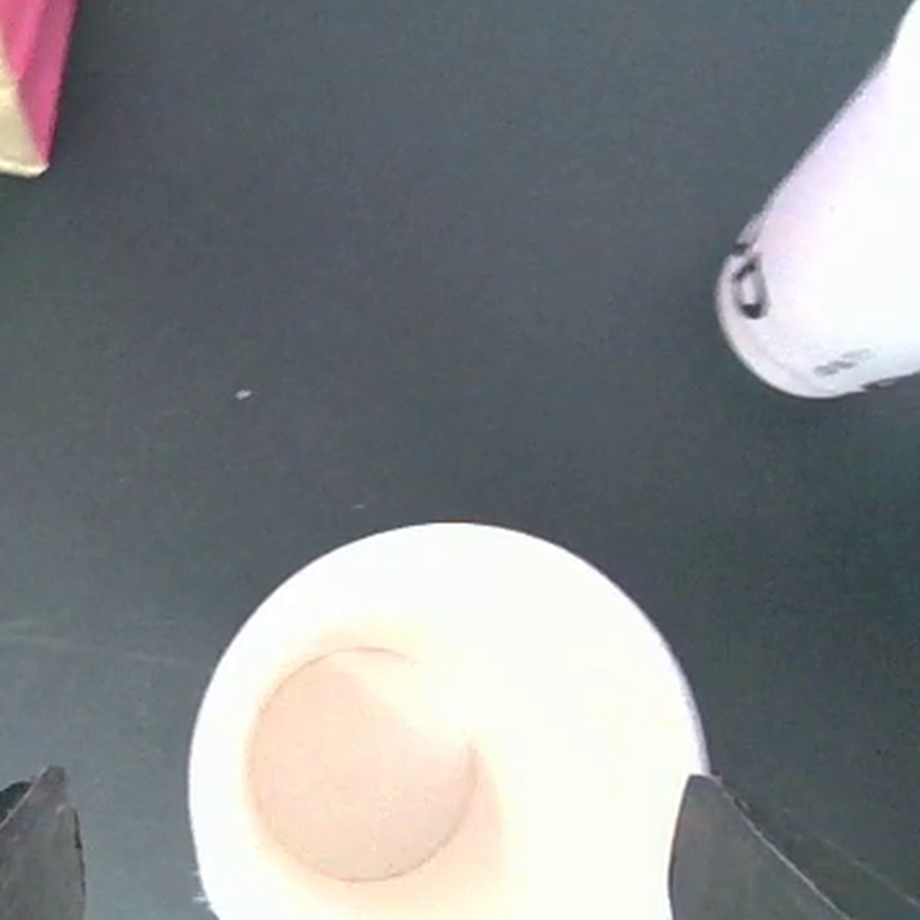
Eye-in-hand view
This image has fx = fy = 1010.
1. How far off is the white-lined black paper cup at (439, 792) from the hand's fingertips, in cm?
18.3 centimeters, roughly.
